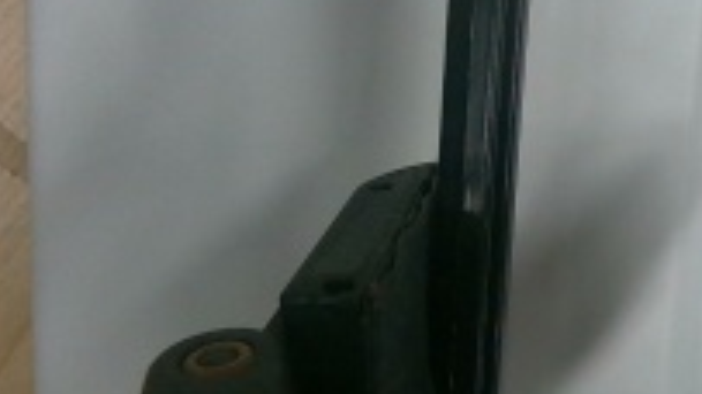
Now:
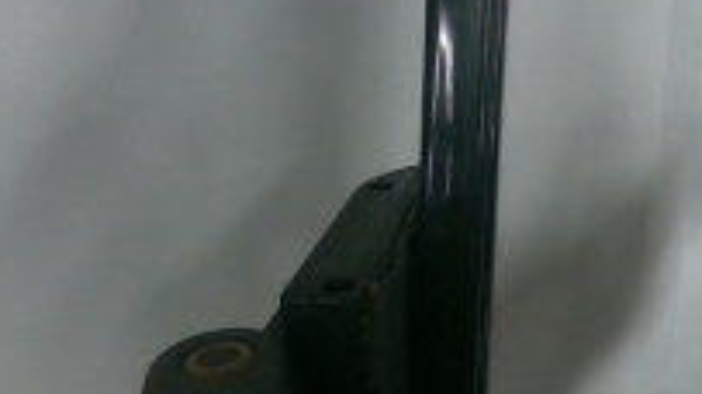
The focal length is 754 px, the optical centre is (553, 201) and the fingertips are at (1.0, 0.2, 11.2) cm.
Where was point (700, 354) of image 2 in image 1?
out of view
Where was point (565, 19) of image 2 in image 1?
[600, 45]
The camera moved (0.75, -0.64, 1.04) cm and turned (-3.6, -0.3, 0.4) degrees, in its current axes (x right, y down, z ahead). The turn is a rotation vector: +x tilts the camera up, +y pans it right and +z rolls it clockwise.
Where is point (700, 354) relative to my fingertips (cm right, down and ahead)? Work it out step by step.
Same point in image 1: out of view, so can't triangulate
Estimated depth: about 13.8 cm
Right of the camera = (x - centre x) * depth / focal length = (700 - 553) * 13.8 / 754 = 2.7 cm
Down from the camera = (y - centre y) * depth / focal length = (354 - 201) * 13.8 / 754 = 2.8 cm
From the fingertips = (right, down, depth) - fingertips = (2.7, 2.8, 13.8) - (1.0, 0.2, 11.2) = (1.7, 2.6, 2.6) cm
Between the fingers? no
